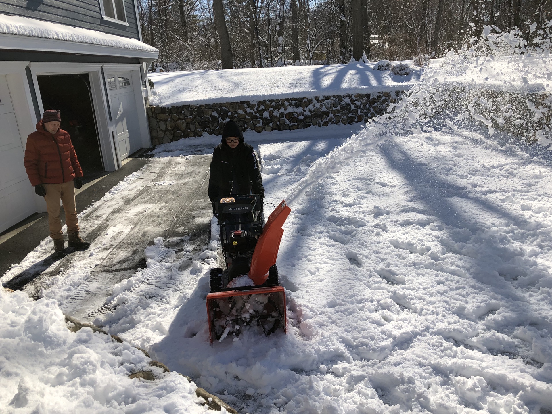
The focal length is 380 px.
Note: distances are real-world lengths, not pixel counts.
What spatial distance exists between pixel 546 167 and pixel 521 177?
29.8 inches

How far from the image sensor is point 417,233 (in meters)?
4.88

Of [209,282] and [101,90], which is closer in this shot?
[209,282]

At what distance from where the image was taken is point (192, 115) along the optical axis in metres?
12.9

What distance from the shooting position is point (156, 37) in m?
30.2

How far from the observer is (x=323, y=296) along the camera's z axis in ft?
12.7

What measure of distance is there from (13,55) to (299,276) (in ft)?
19.2

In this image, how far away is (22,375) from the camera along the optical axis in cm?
222

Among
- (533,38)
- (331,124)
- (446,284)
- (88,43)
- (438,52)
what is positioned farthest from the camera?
(438,52)

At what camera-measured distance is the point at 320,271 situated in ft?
14.2

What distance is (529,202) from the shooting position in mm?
5309

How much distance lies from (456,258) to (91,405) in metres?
3.81

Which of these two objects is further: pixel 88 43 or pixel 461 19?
pixel 461 19

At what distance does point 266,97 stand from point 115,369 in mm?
11603

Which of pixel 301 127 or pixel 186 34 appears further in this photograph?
pixel 186 34

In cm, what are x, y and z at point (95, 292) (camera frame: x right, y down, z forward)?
(-208, 98, 434)

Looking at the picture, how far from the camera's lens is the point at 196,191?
7.86 meters

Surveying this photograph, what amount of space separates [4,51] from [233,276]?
562cm

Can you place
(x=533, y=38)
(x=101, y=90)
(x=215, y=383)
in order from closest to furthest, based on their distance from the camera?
(x=215, y=383)
(x=101, y=90)
(x=533, y=38)

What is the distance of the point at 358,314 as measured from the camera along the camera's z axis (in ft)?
11.7

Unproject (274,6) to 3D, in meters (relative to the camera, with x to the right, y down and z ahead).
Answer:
(-0.14, -17.54, 32.91)

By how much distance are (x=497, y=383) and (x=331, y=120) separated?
1143cm

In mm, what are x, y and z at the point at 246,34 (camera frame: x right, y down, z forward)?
(-2503, -14758, 32312)
